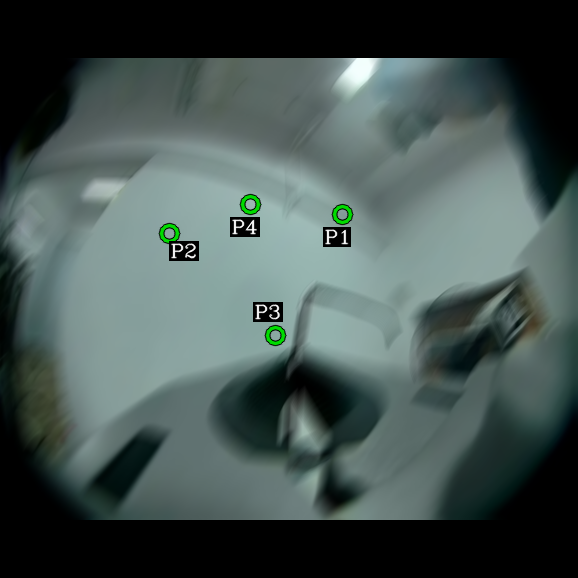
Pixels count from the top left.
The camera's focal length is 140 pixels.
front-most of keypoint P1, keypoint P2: keypoint P2
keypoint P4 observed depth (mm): 706
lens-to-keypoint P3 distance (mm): 562
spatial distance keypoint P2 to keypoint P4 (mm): 460
